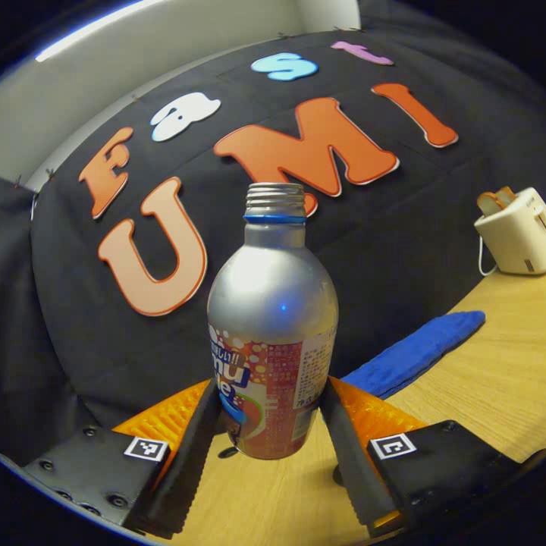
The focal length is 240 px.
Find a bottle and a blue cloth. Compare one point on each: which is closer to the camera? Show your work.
Bottle: at (273, 304), depth ≈ 8.5 cm
Blue cloth: at (411, 357), depth ≈ 26.1 cm
Depths: 8.5 < 26.1
Closer to the camera: bottle
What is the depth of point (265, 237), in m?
0.091
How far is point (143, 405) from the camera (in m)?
0.399
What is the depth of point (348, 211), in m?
0.388
